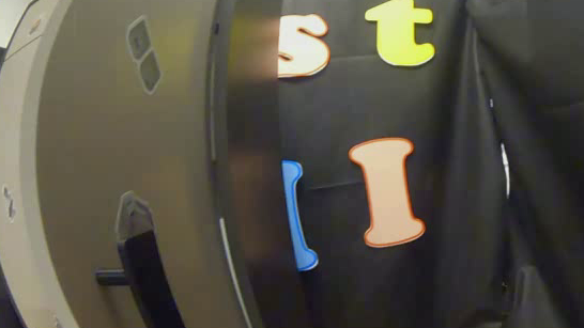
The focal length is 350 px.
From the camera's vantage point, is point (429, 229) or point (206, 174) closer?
point (206, 174)

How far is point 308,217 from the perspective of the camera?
0.846 meters

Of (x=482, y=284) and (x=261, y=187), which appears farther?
(x=482, y=284)

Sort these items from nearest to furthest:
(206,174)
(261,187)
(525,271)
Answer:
(206,174) < (261,187) < (525,271)

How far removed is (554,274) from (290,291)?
0.656 metres

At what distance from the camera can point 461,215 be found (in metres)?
0.835

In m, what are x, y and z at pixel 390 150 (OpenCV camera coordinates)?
(0.254, -0.042, 0.857)

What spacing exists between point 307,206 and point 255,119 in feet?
1.388

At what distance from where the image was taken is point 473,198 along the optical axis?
829mm

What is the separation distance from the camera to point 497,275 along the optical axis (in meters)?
0.785

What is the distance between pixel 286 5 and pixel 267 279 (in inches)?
33.51

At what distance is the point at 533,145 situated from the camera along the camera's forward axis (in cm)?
66.6

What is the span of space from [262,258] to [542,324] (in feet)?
2.756

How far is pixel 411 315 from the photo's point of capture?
82.3 centimetres

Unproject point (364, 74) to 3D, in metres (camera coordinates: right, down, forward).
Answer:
(0.178, -0.277, 0.886)

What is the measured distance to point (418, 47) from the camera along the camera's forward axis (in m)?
0.887

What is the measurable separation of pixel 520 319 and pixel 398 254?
17.21 inches

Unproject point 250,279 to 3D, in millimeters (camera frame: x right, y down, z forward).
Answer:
(-51, 134, 350)

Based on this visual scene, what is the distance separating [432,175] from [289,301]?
1.877 ft

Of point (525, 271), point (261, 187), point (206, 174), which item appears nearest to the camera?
point (206, 174)

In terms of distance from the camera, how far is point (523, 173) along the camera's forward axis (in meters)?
0.716

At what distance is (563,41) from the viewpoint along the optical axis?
49.2 centimetres
